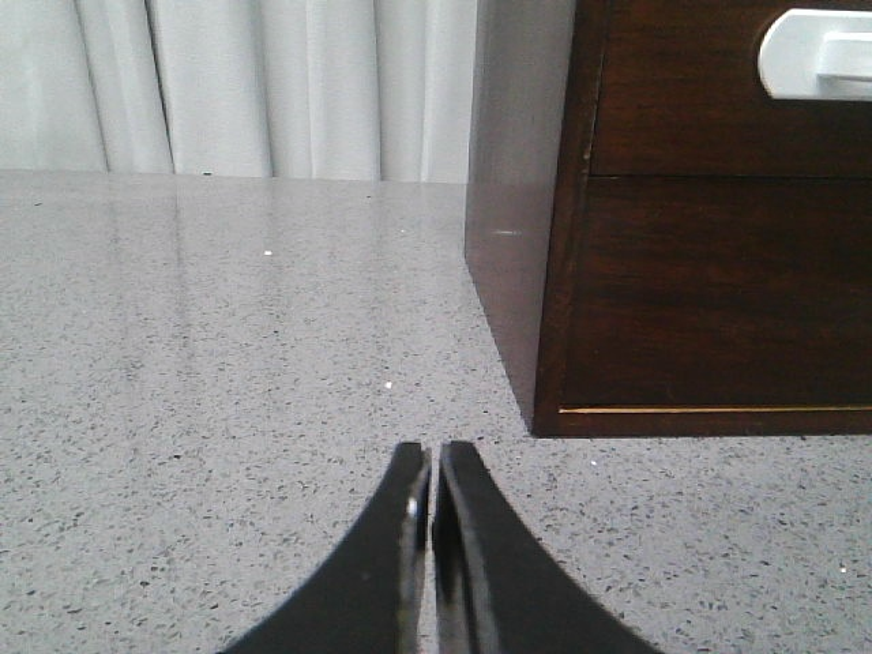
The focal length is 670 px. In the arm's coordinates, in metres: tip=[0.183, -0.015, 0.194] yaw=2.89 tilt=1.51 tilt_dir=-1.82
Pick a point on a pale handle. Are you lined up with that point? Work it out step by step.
Pale handle: at (818, 56)
Spot straight below the gripper: below the picture
Offset right in the picture ≈ 0.131 m
Offset up in the picture ≈ 0.152 m
Picture right, in the arm's axes = (cos(yaw), sin(yaw)) = (cos(2.89), sin(2.89)) = (-0.969, 0.249)
Picture up, in the arm's axes = (-sin(yaw), cos(yaw)) = (-0.249, -0.969)
Move = offset right × picture right + offset up × picture up = 0.131 × (-0.969, 0.249) + 0.152 × (-0.249, -0.969) = (-0.165, -0.115) m
Target = tip + move = (0.183, -0.015) + (-0.165, -0.115) = (0.018, -0.130) m
Distance to move = √((-0.165)² + (-0.115)²) = 0.201 m
Lined up (within 0.02 m)? 0.201 ≥ 0.02, so no
